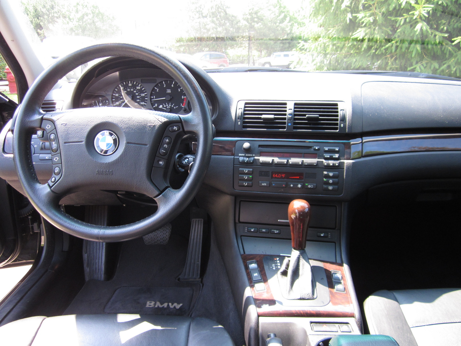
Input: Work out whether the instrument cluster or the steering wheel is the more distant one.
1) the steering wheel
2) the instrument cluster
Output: 2) the instrument cluster
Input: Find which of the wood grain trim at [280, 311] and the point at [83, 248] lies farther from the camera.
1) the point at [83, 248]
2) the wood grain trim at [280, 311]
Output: 1) the point at [83, 248]
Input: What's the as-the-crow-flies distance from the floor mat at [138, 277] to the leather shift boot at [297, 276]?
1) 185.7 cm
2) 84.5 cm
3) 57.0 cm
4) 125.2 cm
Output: 3) 57.0 cm
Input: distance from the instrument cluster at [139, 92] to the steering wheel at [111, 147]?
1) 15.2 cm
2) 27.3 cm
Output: 2) 27.3 cm
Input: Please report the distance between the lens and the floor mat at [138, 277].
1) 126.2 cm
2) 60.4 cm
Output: 1) 126.2 cm
